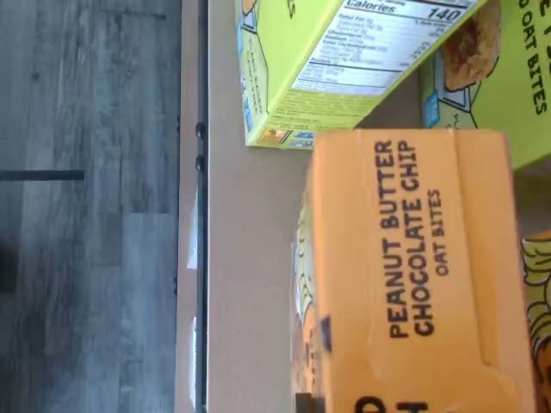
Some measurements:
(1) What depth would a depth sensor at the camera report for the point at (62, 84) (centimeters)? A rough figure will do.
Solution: 101
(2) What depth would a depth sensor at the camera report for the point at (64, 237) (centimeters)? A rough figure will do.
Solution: 94
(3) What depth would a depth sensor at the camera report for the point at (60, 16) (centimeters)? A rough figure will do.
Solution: 104
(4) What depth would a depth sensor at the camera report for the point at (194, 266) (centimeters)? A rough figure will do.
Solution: 85
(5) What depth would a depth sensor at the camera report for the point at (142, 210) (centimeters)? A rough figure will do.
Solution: 98
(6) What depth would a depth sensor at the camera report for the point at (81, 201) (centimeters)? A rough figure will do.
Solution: 96
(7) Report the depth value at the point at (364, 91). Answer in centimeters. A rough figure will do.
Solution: 22
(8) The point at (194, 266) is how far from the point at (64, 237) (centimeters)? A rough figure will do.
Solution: 27
